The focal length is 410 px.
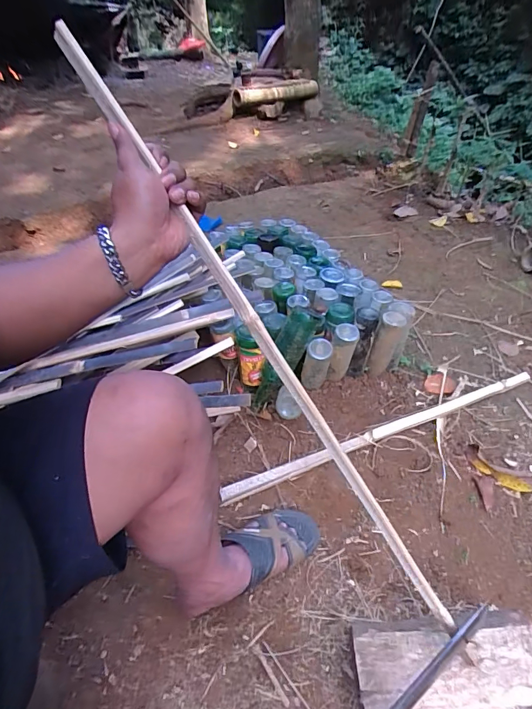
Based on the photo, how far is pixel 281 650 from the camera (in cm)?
67.8

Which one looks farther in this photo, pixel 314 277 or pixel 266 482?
pixel 314 277

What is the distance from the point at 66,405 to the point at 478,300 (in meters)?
1.35

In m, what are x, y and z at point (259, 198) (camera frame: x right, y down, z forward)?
(-0.033, -0.819, 2.125)

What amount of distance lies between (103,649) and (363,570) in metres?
0.47

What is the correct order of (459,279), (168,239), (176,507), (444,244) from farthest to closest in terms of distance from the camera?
(444,244), (459,279), (176,507), (168,239)

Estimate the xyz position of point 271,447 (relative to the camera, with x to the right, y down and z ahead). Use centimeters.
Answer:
(1.3, 21.3, 93.3)

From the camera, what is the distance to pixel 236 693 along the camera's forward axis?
641 millimetres

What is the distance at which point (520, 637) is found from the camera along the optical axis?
57.3 cm

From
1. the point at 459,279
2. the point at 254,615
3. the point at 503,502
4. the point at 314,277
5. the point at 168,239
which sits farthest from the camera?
the point at 459,279

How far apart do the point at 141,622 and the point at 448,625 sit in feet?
1.64

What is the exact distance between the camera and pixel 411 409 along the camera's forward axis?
3.378 feet

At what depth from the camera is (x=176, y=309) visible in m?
0.98

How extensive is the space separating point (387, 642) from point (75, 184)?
248.1 cm

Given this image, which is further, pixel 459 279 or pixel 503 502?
pixel 459 279

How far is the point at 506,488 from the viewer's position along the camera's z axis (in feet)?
2.86

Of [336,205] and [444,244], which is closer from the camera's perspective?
[444,244]

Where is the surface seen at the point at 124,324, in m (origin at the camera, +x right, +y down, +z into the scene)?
(-0.332, -0.071, 0.954)

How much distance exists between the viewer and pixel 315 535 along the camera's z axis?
2.535 ft

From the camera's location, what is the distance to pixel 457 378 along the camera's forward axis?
1.11 metres

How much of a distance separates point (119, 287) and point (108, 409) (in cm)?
12.8

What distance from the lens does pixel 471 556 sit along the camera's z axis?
0.77 m

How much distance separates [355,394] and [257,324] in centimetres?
64.2
